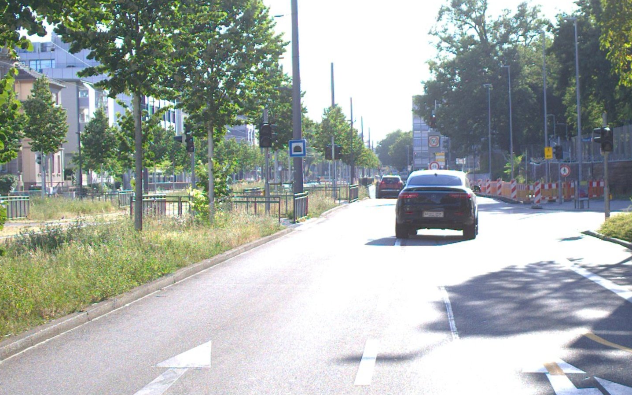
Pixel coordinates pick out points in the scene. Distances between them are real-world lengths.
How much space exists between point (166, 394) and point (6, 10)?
23.6ft

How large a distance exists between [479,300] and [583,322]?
278cm

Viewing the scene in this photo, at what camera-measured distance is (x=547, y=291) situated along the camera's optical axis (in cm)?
2025

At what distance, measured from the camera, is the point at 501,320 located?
1632cm

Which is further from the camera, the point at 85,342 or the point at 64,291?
the point at 64,291

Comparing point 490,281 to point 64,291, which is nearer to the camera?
point 64,291

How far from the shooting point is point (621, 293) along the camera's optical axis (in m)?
20.1

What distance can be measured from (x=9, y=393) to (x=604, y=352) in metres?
5.48

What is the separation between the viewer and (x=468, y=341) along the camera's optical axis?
1442cm

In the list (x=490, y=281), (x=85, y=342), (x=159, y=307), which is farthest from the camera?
(x=490, y=281)

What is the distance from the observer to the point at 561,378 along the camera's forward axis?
38.5 ft

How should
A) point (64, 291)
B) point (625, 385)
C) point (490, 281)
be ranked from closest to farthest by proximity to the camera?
point (625, 385) < point (64, 291) < point (490, 281)

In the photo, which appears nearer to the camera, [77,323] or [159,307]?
[77,323]

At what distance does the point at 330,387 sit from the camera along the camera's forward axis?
11167 mm

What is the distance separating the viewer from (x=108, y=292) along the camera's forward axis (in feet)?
57.2

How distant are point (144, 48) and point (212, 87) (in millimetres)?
9252

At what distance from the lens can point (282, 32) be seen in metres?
36.4

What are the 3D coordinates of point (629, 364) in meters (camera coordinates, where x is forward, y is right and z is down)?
(12.72, 2.65, 1.40)

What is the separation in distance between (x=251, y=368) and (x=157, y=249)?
13.9m

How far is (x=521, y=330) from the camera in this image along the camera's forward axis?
49.9 ft

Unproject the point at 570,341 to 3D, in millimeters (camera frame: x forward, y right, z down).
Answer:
(14381, 2436, 1371)

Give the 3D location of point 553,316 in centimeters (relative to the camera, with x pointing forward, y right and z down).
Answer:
(1688, 266, 133)

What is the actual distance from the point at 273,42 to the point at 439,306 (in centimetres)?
1895
